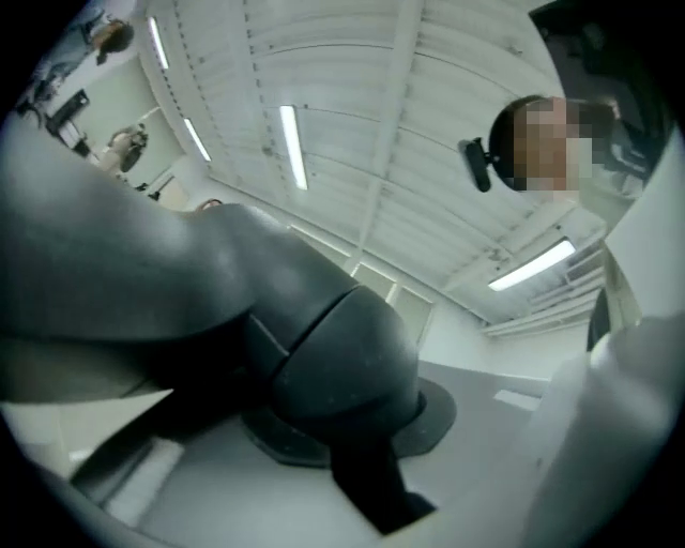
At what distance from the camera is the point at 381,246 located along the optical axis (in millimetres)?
2956

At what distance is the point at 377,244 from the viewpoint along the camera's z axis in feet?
9.748

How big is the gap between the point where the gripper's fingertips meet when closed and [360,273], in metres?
2.963

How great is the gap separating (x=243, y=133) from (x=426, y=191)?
3.272 metres

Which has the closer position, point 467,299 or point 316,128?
point 316,128

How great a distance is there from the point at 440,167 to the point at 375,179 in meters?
0.719

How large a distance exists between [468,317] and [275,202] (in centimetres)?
481.2

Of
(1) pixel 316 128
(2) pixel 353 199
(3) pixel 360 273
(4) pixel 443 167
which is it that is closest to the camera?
(4) pixel 443 167

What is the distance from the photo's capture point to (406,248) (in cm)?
263.2

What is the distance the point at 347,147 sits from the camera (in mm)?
1669

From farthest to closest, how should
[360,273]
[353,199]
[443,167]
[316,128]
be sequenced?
[360,273] → [353,199] → [316,128] → [443,167]

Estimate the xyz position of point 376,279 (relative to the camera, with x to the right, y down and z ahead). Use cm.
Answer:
(66.8, 14.6, 300.8)

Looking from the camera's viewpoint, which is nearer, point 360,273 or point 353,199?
point 353,199

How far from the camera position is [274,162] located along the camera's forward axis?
2379 mm

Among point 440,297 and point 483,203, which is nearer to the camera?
point 483,203

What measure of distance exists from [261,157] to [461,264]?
3.994m

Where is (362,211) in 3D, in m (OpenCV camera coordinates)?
(0.344, -0.978, 2.490)

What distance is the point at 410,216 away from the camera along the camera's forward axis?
6.717ft

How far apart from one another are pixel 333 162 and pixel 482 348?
409.3cm

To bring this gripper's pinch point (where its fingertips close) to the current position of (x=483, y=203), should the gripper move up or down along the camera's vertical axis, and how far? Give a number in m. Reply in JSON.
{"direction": "up", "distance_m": 0.779}

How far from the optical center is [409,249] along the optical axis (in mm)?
2602

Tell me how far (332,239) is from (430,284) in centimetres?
209.5

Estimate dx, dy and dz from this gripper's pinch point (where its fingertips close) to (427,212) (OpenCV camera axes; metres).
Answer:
(1.092, -0.813, 1.732)

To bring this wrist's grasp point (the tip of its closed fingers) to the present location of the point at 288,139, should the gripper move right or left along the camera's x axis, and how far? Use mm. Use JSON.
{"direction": "left", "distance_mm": 625}

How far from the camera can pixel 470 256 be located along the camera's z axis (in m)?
1.931

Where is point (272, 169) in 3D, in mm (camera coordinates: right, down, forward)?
(-1210, -1819, 2460)

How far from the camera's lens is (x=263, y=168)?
9.214 ft
